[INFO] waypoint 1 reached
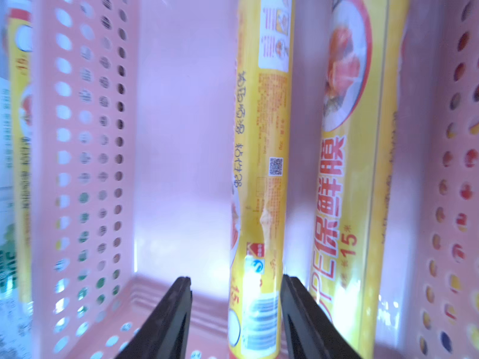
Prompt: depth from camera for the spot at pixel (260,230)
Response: ~5.1 inches

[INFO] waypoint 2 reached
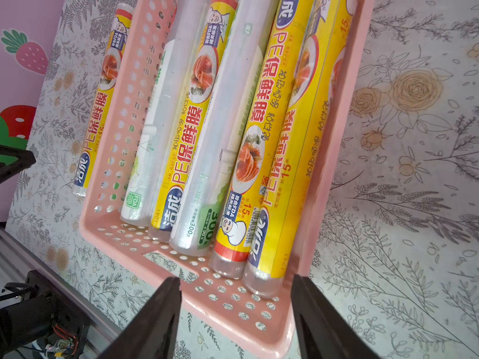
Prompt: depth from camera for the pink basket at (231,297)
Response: ~7.4 inches

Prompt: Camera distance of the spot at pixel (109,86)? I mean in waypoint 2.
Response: ~12.2 inches

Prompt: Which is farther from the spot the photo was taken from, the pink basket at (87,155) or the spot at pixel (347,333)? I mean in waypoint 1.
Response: the pink basket at (87,155)

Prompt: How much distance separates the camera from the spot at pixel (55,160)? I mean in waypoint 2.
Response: ~16.7 inches

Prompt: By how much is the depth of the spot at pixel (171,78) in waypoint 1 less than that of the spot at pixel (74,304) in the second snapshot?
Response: 6.1 inches

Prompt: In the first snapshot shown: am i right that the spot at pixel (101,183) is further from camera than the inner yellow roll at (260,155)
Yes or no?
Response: yes

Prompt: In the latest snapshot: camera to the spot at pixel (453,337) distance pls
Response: ~6.7 inches

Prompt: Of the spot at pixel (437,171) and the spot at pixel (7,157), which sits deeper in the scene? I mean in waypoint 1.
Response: the spot at pixel (7,157)

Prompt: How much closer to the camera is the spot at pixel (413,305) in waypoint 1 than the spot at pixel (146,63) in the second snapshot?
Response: 5.1 inches

